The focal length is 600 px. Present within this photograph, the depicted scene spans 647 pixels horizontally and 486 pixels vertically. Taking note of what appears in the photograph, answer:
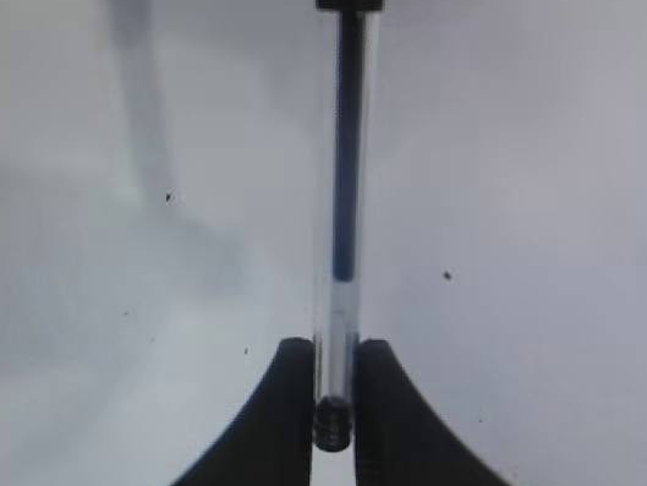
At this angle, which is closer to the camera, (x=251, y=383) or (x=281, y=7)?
(x=281, y=7)

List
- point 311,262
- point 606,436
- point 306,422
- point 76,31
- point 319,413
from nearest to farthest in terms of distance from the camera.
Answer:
point 306,422
point 319,413
point 76,31
point 311,262
point 606,436

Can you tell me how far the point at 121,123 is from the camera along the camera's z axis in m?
0.176

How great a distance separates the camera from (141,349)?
195mm

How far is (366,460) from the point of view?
3.94 inches

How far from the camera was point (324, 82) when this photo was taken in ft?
0.585

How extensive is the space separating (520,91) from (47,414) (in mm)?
182

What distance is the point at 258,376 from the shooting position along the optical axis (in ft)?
0.663

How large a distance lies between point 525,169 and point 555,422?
0.093 m

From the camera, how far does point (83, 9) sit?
16.7 cm

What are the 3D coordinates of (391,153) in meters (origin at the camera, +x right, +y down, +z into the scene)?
(0.021, -0.028, 0.186)

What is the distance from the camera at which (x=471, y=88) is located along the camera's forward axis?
18.3cm

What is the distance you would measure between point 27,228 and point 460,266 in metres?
0.135

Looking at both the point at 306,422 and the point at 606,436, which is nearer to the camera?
the point at 306,422

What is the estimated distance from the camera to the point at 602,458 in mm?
224

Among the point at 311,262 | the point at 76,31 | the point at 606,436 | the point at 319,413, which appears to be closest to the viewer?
the point at 319,413

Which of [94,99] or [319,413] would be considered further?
[94,99]

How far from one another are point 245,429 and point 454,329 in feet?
0.431

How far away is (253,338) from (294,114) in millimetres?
74

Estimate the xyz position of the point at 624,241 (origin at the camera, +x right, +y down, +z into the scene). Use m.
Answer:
(0.100, 0.000, 0.202)

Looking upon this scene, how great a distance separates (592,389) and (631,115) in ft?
0.314

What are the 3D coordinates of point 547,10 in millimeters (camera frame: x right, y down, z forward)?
(67, -69, 179)

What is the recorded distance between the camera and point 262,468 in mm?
76
